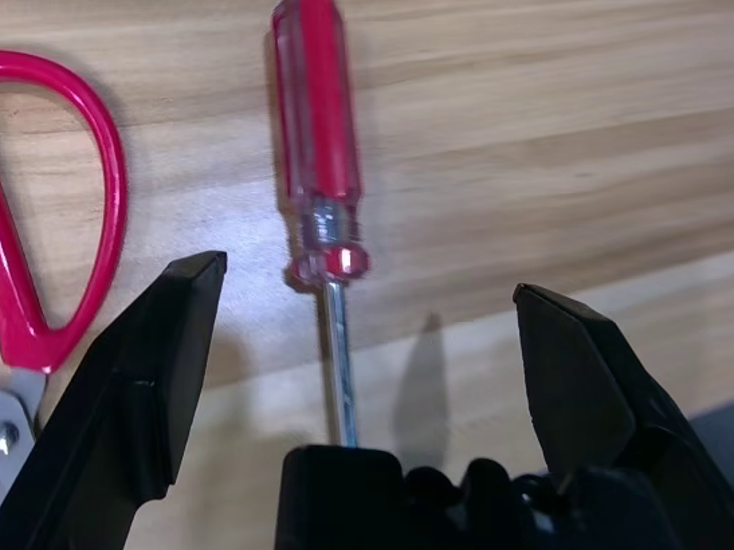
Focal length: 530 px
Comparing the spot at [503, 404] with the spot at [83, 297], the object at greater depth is the spot at [503, 404].
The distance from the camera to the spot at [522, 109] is nineteen centimetres.
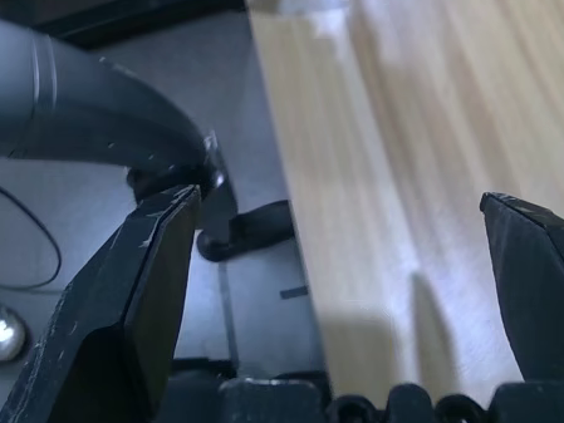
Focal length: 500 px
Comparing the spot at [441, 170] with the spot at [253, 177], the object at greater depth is the spot at [253, 177].
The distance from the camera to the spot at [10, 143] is thirty-nine centimetres.
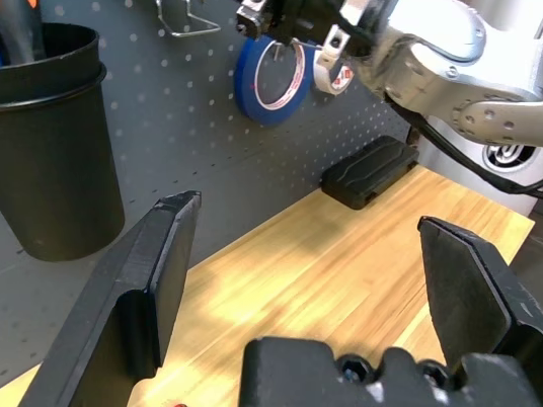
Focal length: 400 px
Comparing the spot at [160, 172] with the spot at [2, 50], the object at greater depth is the spot at [160, 172].
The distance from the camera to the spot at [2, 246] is thirty centimetres.
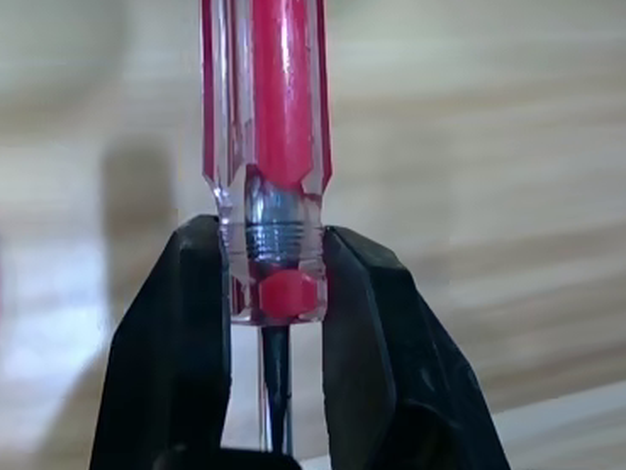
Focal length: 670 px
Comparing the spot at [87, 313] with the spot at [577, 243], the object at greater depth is the spot at [577, 243].
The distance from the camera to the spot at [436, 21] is twenty-eight centimetres.
